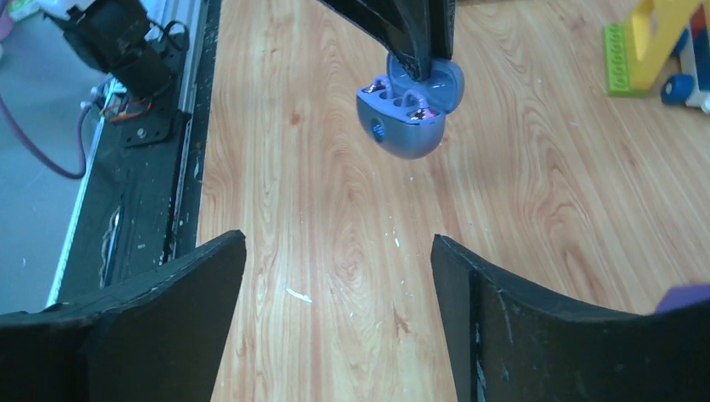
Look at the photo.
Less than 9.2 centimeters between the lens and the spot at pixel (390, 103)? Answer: No.
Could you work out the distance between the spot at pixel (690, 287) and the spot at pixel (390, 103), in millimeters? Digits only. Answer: 272
